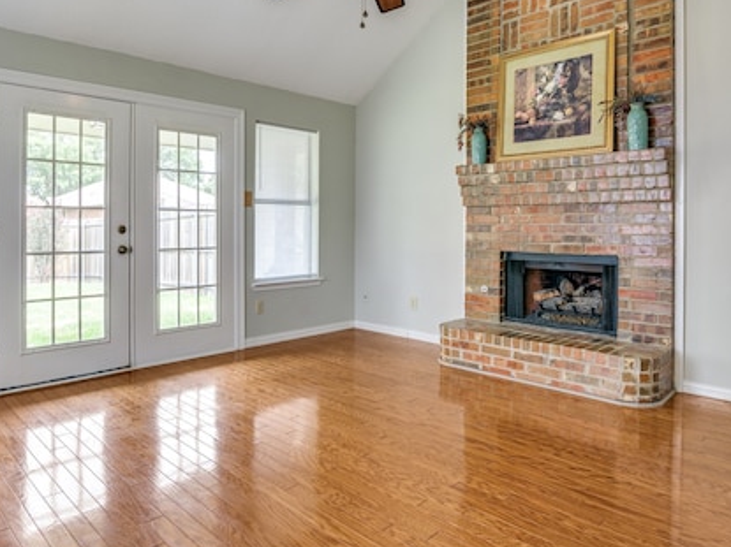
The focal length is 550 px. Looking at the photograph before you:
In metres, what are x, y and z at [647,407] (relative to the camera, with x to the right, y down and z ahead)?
(1.74, 0.82, 3.65)

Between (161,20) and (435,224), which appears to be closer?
(161,20)

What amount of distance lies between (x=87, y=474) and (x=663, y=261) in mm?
3752

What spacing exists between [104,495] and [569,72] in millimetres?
4105

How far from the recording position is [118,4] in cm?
360

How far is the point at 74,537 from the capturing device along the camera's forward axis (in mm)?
1992

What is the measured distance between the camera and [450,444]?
299 centimetres

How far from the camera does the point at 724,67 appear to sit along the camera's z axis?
12.1ft

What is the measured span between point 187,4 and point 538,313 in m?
3.68

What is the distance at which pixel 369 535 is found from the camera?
2.10 metres

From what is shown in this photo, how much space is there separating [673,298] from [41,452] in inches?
157

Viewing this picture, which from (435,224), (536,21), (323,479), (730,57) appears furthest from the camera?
(435,224)

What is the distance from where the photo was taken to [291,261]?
18.3 ft

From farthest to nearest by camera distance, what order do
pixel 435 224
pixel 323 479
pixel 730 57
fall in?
pixel 435 224
pixel 730 57
pixel 323 479

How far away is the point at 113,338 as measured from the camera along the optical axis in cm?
414

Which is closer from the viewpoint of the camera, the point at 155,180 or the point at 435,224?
the point at 155,180

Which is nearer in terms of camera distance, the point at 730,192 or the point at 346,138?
the point at 730,192

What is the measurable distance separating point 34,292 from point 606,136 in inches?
167

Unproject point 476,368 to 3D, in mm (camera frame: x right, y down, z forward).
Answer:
(844, 729, 4399)

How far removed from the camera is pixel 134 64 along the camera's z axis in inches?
161

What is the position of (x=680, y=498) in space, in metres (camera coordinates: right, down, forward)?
(1.30, 0.93, 2.48)

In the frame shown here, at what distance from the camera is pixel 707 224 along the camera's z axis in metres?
3.81

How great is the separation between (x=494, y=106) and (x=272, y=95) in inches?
81.2
